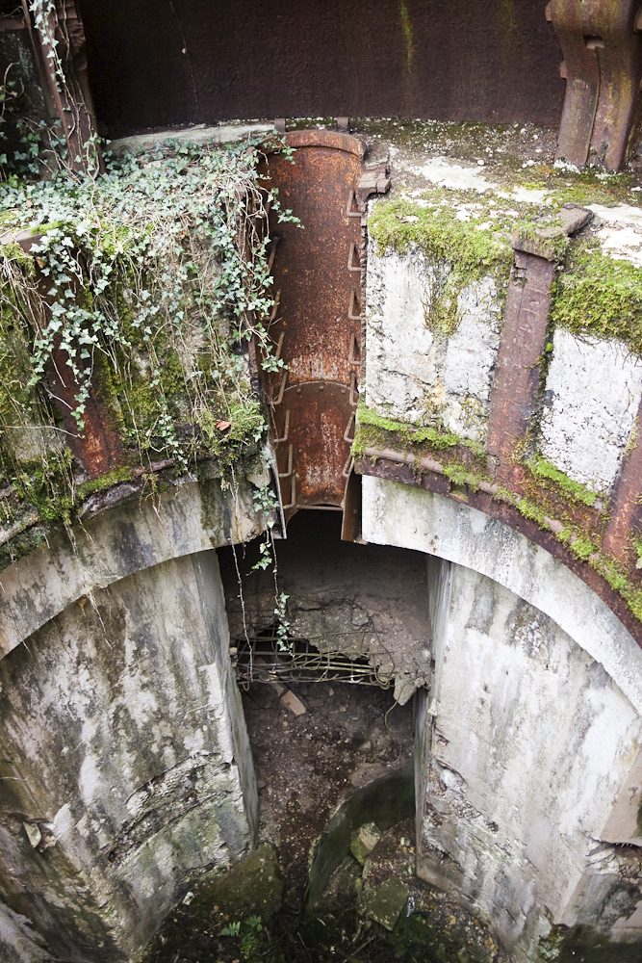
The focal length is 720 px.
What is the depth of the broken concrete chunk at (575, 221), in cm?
413.7
